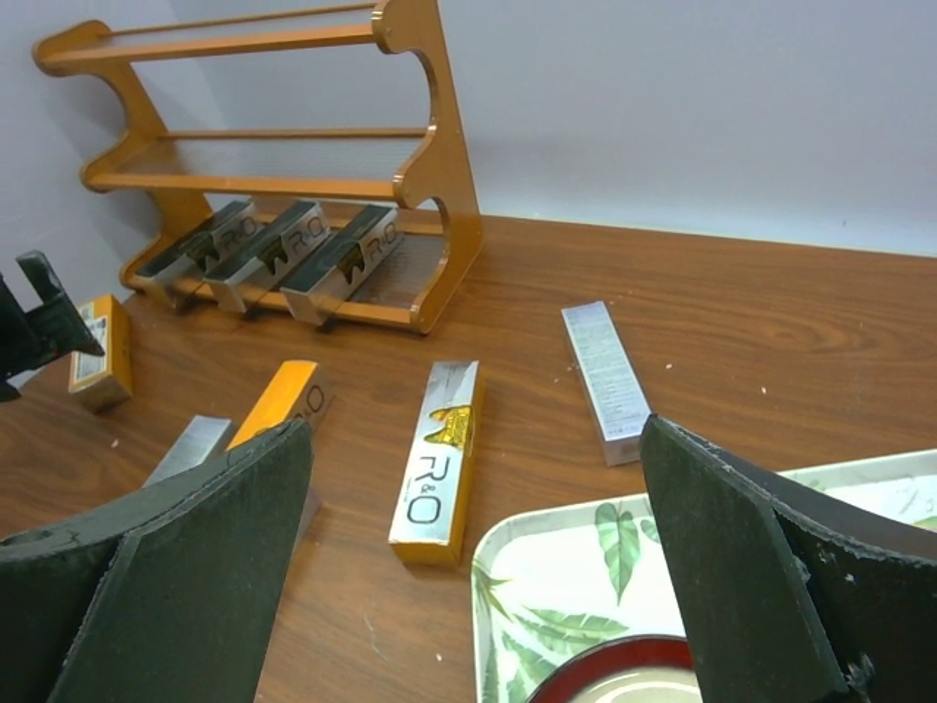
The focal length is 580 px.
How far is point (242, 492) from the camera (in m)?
0.107
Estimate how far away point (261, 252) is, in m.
0.708
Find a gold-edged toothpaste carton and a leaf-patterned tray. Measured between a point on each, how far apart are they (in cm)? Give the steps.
Gold-edged toothpaste carton: pixel (428, 526), depth ≈ 43.4 cm
Leaf-patterned tray: pixel (567, 579), depth ≈ 42.2 cm
Gap in the image plane ≈ 10.9 cm
Depth gap = 43.4 - 42.2 = 1.2 cm
Straight-line distance = sqrt(gap in the image plane^2 + depth gap^2) = sqrt(10.9^2 + 1.2^2) = 11.0 cm
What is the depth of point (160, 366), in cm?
69.7
